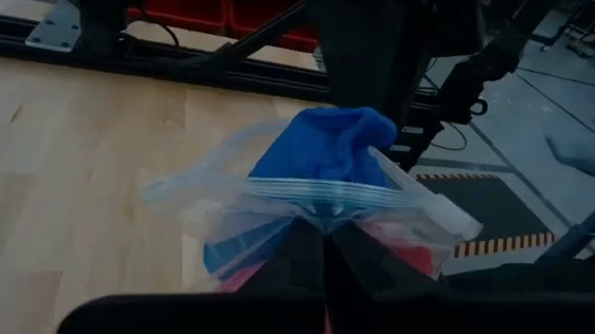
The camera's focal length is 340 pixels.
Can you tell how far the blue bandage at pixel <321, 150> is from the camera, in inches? 4.5
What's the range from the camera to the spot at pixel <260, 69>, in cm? 54.0
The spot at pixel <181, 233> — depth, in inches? 12.2
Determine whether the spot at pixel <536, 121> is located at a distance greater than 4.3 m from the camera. nope
